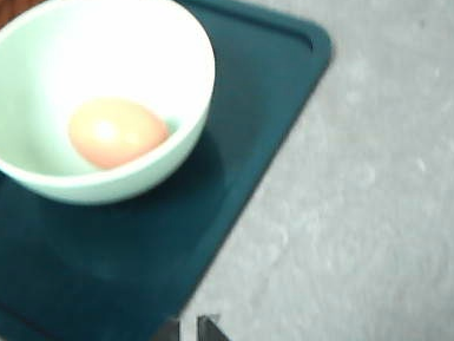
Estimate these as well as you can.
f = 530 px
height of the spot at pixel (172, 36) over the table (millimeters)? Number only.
49
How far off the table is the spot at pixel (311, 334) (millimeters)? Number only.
0
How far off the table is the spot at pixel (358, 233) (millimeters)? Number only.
0
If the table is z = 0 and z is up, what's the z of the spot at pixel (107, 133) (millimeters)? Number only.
44
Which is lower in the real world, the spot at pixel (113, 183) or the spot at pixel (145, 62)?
spot at pixel (145, 62)
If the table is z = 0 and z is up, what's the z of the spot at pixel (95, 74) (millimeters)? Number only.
23
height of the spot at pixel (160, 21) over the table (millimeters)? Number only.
52
